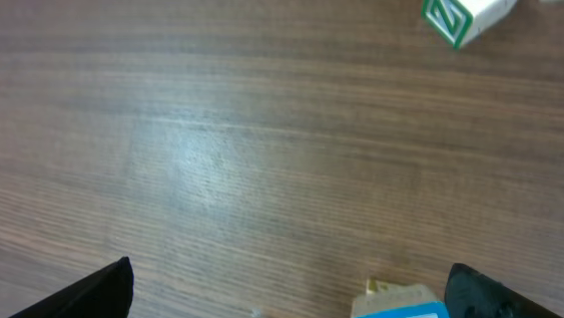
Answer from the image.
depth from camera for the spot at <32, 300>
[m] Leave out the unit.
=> 0.205
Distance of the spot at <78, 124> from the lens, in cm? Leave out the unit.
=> 22.2
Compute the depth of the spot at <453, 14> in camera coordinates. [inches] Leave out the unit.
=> 6.0
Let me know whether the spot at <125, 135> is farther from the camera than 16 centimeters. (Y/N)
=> Y
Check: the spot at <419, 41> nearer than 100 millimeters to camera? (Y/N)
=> N
